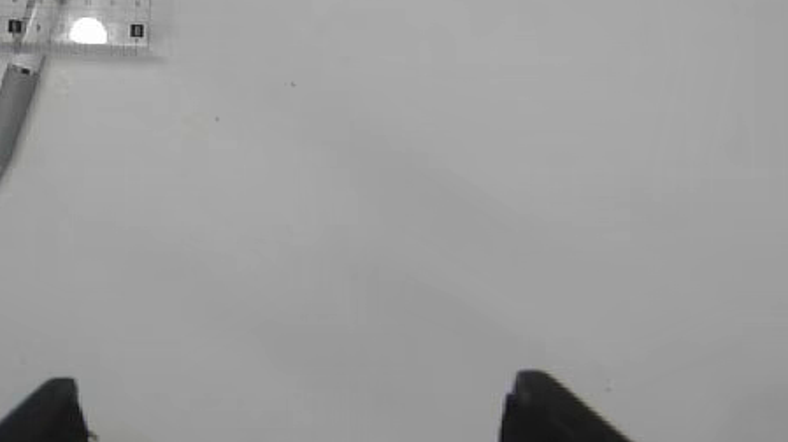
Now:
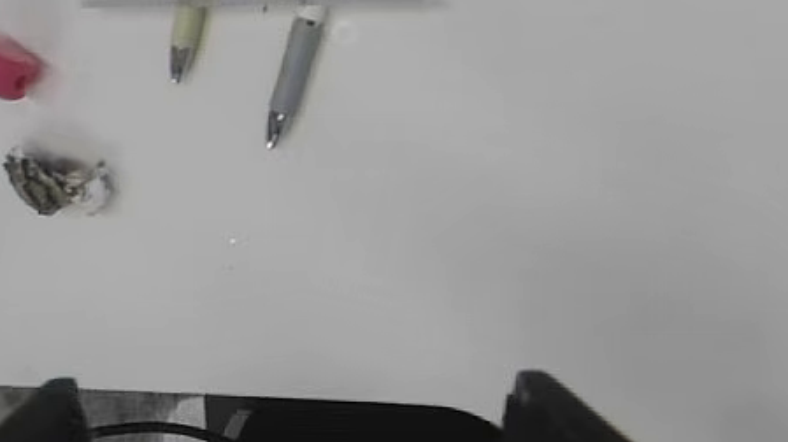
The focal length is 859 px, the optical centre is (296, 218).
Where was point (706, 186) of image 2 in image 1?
[393, 241]
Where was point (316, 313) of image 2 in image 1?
[28, 370]
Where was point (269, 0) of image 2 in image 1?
out of view
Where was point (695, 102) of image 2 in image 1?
[383, 164]
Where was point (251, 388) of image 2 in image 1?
out of view
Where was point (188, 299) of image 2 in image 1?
out of view
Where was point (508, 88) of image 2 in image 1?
[219, 145]
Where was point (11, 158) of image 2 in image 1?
out of view
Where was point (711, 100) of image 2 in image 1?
[396, 162]
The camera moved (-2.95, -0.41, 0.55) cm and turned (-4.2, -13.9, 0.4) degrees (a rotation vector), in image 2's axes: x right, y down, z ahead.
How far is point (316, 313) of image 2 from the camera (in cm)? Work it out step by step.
In image 1: (28, 370)
Lens distortion: small
Corrected for the turn = (28, 370) rotated by (4.2, 13.9, -0.4) degrees = (247, 301)
Disparity in x = 247 − 316 = -69 px
Pixels from centre = 247 − 296 = -49 px
Depth = (focal length × move right − pixels from centre × move ahead) ÷ disparity = (859 × (-2.95) − (-49) × 0.55) ÷ (-69) = (-2534.05 − (-26.95)) ÷ (-69) = -2507.1 ÷ (-69) = 36.3 cm
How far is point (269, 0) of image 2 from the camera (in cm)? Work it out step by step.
In image 1: out of view, so can't triangulate
Depth ≈ 36.0 cm
